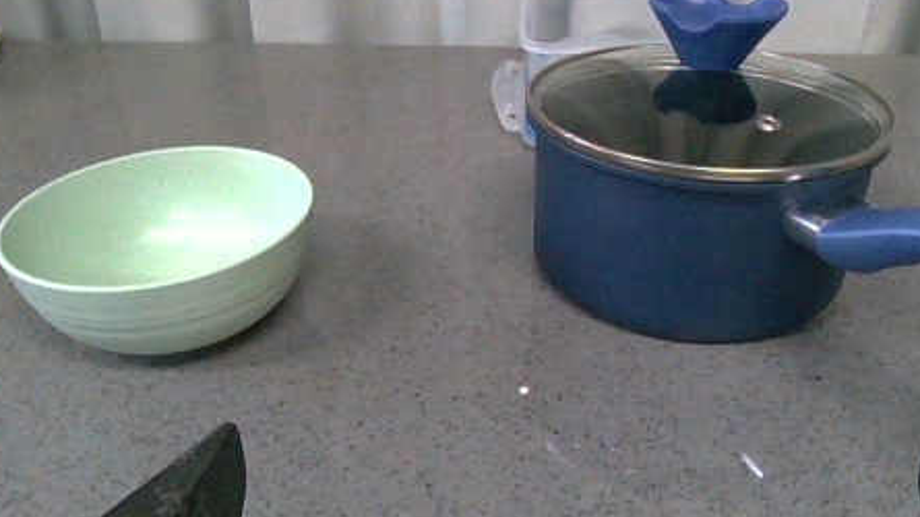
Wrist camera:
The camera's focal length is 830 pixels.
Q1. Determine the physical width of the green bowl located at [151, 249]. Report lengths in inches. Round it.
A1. 5 inches

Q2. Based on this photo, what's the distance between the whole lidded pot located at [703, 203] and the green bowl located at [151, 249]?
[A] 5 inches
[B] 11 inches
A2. B

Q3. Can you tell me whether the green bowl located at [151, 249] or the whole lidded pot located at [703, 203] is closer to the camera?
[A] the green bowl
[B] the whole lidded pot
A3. B

